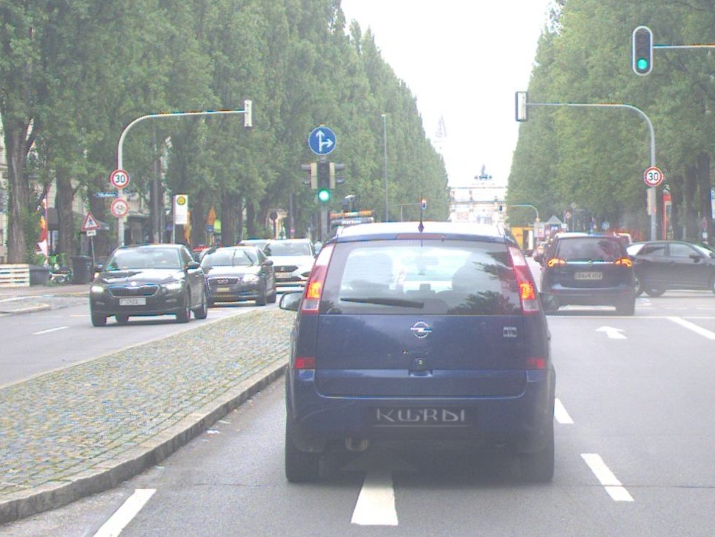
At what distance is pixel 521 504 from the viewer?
1463 centimetres

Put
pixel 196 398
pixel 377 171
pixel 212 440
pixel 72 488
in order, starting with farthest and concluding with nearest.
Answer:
pixel 377 171, pixel 196 398, pixel 212 440, pixel 72 488

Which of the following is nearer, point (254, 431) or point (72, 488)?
point (72, 488)

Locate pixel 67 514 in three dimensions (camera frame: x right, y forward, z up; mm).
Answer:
(-1583, 13850, -1330)

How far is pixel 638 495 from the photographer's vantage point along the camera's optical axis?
1506cm

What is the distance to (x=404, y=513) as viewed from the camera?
1416 cm

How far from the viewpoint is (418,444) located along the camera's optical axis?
48.1 feet

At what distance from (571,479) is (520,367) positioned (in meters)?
0.77

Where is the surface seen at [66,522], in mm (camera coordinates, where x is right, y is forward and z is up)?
(-1566, 13687, -1359)

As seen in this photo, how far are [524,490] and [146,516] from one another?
2.51 m

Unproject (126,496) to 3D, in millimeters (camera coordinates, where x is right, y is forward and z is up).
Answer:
(-1361, 14918, -1334)

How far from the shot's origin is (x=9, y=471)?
49.9 ft

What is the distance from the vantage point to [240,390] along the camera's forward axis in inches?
894

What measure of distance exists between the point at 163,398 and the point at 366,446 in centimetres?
697

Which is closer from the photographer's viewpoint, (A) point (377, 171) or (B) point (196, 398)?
(B) point (196, 398)

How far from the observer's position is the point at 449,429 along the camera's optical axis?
14.6m

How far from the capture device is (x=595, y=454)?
17.8 metres

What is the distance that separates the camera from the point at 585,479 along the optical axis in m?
16.0

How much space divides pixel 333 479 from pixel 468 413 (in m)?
0.97

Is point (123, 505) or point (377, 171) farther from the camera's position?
point (377, 171)

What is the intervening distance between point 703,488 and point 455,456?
1.56 meters

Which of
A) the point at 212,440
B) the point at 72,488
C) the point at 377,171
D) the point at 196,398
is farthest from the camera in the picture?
the point at 377,171

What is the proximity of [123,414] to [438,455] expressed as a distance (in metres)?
5.16
